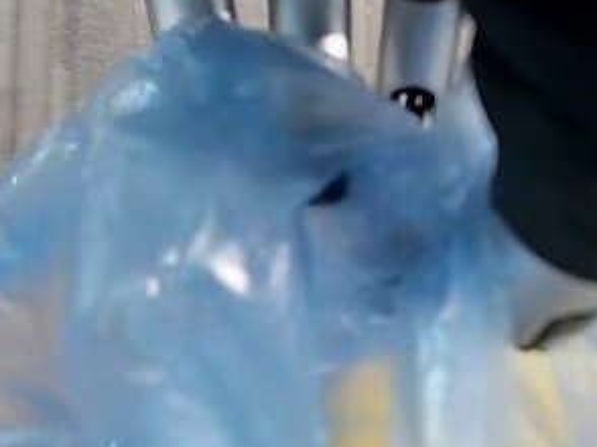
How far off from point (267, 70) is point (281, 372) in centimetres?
5.3

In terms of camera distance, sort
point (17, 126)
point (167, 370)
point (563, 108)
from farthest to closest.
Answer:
point (17, 126) → point (167, 370) → point (563, 108)

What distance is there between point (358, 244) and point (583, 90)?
60 mm

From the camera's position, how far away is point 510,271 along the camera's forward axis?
0.09m

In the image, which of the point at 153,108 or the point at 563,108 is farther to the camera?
the point at 153,108

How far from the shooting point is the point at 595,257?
0.07 meters

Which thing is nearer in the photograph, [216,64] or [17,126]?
[216,64]

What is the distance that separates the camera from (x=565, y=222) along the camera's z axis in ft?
0.23

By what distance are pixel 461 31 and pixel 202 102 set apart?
5.1 centimetres

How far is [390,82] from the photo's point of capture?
0.14 m

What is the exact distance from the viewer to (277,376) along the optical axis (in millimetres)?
107

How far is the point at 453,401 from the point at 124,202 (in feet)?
0.22

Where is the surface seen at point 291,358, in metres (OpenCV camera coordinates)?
(-0.001, 0.022, 0.107)

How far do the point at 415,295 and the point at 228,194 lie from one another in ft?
0.12

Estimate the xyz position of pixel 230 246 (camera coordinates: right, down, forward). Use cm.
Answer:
(-1.1, 0.4, 11.3)

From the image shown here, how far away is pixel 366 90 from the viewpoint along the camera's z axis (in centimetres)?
11.2

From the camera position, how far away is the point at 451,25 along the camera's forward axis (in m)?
0.12

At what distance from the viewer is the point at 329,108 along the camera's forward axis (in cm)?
11.2

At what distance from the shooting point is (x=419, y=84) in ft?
0.43

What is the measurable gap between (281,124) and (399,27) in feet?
0.11

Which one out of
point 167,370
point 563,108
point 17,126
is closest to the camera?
point 563,108

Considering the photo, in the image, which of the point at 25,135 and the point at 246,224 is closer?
the point at 246,224

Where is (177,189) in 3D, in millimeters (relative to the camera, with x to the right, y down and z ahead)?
(-20, -6, 117)
